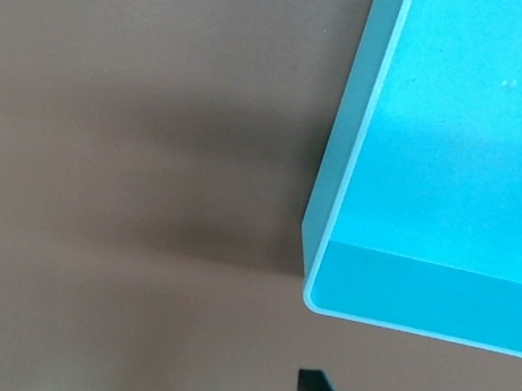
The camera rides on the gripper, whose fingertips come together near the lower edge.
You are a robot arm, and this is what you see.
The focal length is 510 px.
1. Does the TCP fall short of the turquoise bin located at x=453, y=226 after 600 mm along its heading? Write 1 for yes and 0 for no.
0
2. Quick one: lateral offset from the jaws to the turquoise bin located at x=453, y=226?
right 228 mm
